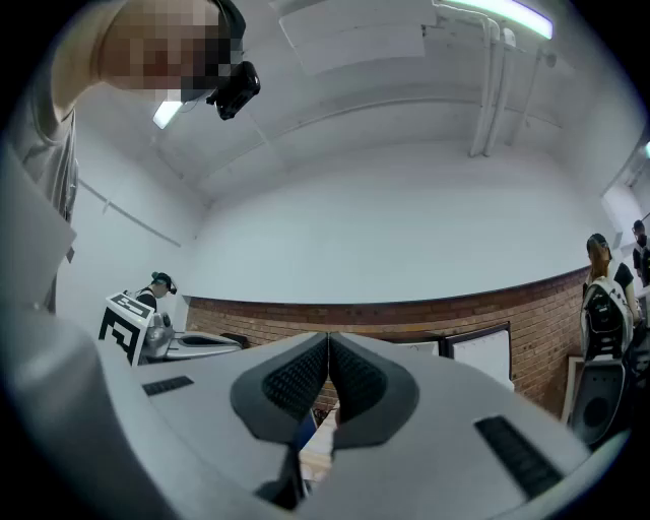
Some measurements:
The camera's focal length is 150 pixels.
Operator: Quick one: depth of the spot at pixel (369, 252)? (in centimeters) Reply in plain English.
Robot: The z-distance from the camera to the spot at pixel (369, 252) is 104.8cm.
Operator: Depth check: which is nearer the camera, the spot at pixel (370, 123) or the spot at pixel (233, 221)? Reply in plain English.
Robot: Of the spot at pixel (370, 123) and the spot at pixel (233, 221), the shallower in depth is the spot at pixel (370, 123).
Operator: Of the two, the spot at pixel (353, 324) and the spot at pixel (414, 356), which one is farther back? Reply in plain English.
Robot: Depth comparison of the spot at pixel (353, 324) and the spot at pixel (414, 356): the farther is the spot at pixel (353, 324).
Operator: what depth is the spot at pixel (337, 317) at
(in centimeters) Reply in plain English.
Robot: The distance from the camera to the spot at pixel (337, 317) is 108.0cm.
Operator: I need to know: is the spot at pixel (347, 283) over 50cm from the camera? Return a boolean.
Robot: True
